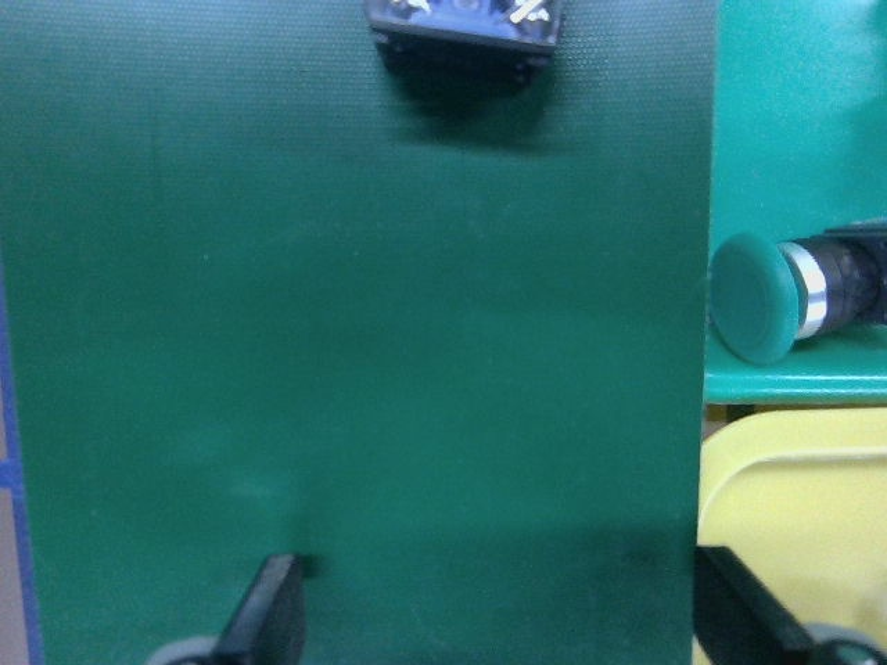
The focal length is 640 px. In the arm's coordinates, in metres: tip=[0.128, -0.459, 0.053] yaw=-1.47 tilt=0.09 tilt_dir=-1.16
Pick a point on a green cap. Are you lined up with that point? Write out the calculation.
Green cap: at (756, 308)
Going straight down, the gripper lands at: (493, 564)
Gap right in the picture ≈ 0.078 m
Gap up in the picture ≈ 0.060 m
Picture right, in the arm's axes = (cos(yaw), sin(yaw)) = (cos(-1.47), sin(-1.47)) = (0.101, -0.995)
Picture up, in the arm's axes = (-sin(yaw), cos(yaw)) = (0.995, 0.101)
Move = gap right · picture right + gap up · picture up = 0.078 · (0.101, -0.995) + 0.060 · (0.995, 0.101) = (0.068, -0.072) m
New position = tip + move = (0.128, -0.459) + (0.068, -0.072) = (0.196, -0.531) m
Distance to move = √(0.068² + (-0.072)²) = 0.099 m
Lined up (within 0.02 m)? 0.099 ≥ 0.02, so no
